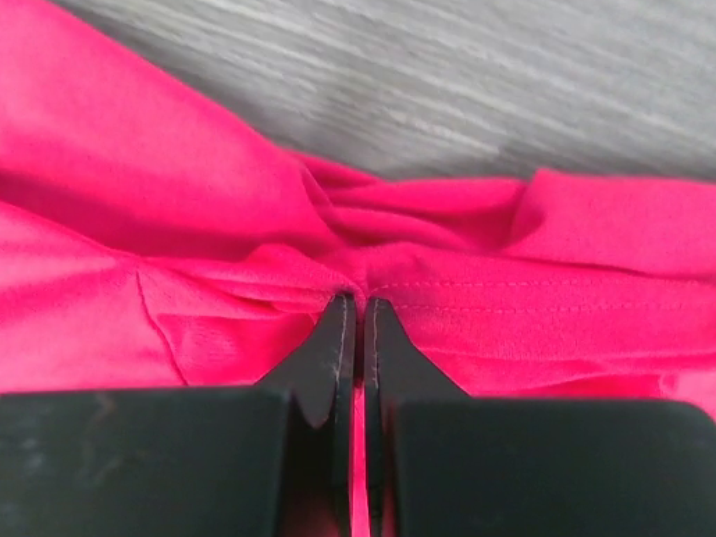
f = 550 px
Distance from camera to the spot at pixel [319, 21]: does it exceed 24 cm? No
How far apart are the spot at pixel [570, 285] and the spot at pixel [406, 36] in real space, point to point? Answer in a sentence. The distance is about 8.8 cm.
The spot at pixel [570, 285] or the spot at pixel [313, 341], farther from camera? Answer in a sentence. The spot at pixel [570, 285], it's more distant.
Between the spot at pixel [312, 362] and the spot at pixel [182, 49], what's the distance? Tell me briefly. ~11.1 cm
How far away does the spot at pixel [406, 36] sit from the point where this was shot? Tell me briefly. About 16.1 cm.
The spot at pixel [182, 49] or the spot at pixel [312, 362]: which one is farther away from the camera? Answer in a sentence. I think the spot at pixel [182, 49].
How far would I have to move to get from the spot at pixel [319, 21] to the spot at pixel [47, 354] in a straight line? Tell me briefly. About 12.3 cm, straight-line.
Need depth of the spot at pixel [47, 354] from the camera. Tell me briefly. 15.6 cm or so.
